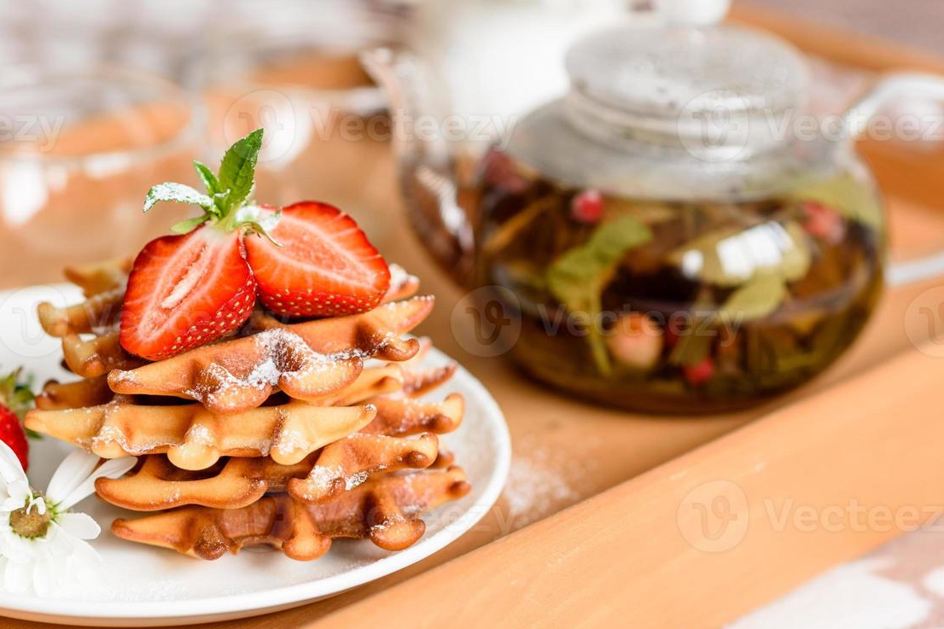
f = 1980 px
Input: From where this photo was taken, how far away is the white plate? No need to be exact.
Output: about 51 cm
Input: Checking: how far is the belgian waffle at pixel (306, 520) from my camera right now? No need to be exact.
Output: about 51 cm
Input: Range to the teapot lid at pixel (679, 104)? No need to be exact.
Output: about 58 cm
